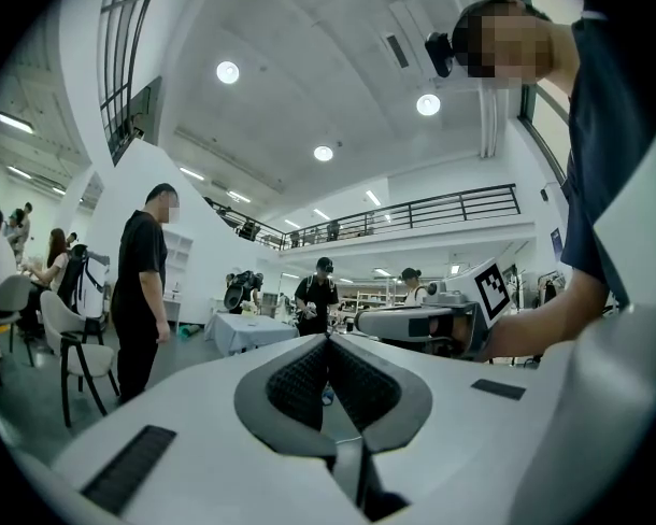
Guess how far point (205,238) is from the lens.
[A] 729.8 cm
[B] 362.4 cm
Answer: [B]
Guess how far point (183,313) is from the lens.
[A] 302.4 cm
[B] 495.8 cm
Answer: [A]
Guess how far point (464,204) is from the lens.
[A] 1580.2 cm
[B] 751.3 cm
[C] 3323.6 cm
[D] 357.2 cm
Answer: [D]
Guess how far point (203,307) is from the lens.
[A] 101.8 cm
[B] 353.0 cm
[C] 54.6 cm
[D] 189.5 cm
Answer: [B]
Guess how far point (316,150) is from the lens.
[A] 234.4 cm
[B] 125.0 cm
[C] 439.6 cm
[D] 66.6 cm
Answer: [C]
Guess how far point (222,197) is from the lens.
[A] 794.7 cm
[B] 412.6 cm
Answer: [A]
